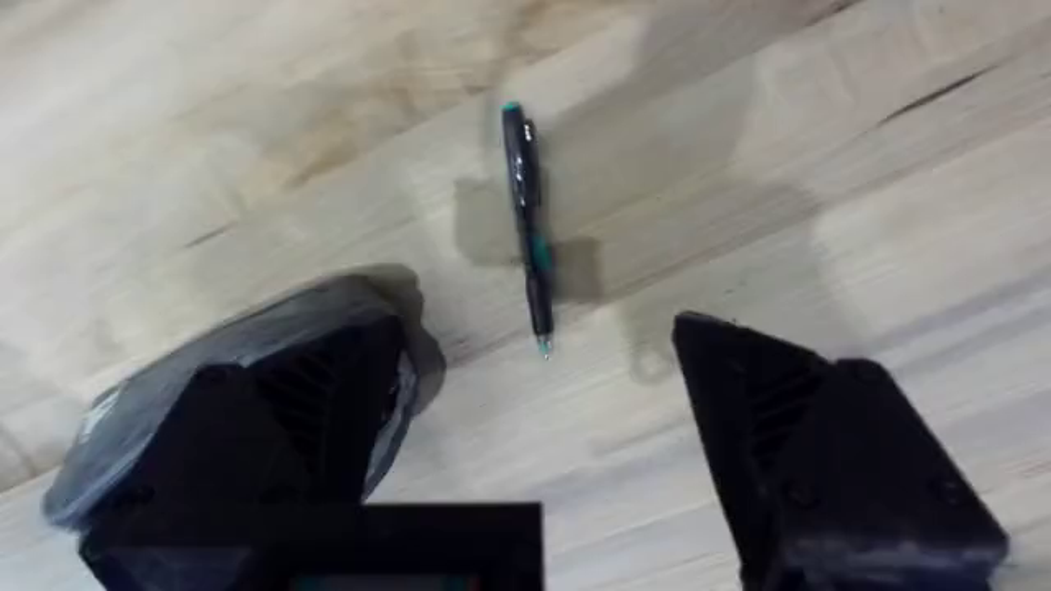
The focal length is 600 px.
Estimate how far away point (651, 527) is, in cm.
38.5
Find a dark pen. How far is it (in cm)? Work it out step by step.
Pixel: (519, 132)
Opposite edges: (515, 103), (547, 357)
Span in pixels = sqrt((547 - 515)^2 + (357 - 103)^2) = 256 px
True span: about 14.6 cm
Distance from the camera = focal length * true span / span in pixels = 600 * 14.6 / 256 = 34.2 cm
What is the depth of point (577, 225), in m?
0.335
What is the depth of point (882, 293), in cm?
32.8
